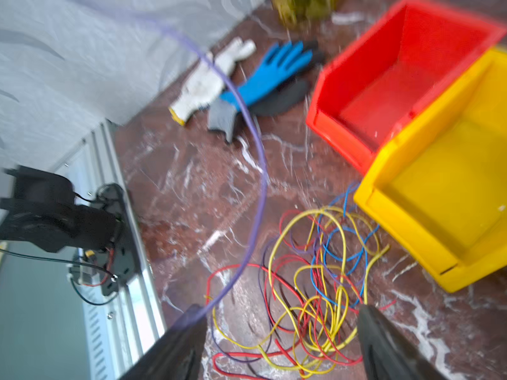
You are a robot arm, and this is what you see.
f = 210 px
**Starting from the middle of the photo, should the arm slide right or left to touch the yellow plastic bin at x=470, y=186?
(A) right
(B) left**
A

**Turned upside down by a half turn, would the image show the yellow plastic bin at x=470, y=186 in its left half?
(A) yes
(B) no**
A

